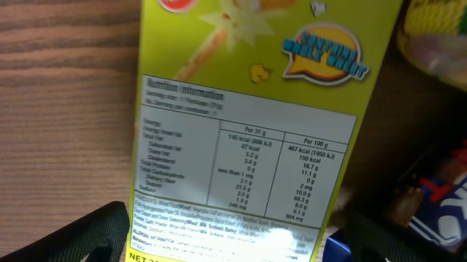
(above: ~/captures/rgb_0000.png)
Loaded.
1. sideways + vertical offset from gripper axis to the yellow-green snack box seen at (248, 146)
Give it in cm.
0.5 cm right; 3.1 cm up.
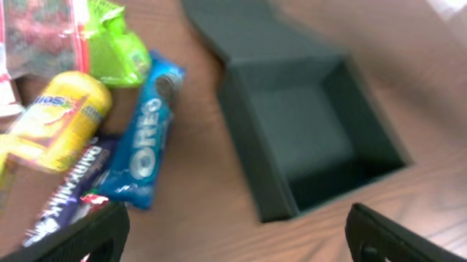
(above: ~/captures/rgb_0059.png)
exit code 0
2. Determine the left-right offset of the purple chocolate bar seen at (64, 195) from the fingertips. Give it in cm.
15.7 cm left.
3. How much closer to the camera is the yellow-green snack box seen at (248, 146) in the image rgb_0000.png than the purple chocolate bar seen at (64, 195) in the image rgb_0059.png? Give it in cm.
13.3 cm.
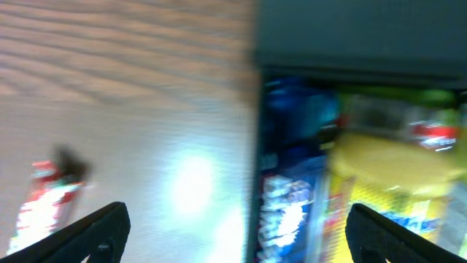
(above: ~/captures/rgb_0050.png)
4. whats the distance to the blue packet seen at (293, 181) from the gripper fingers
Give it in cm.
5.3 cm.
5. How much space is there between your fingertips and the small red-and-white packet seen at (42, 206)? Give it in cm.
19.8 cm.
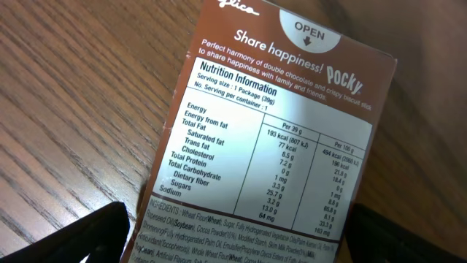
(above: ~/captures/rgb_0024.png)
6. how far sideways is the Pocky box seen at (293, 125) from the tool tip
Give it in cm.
2.2 cm right.
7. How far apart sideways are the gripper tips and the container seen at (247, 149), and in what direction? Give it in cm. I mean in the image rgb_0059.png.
1.6 cm right.
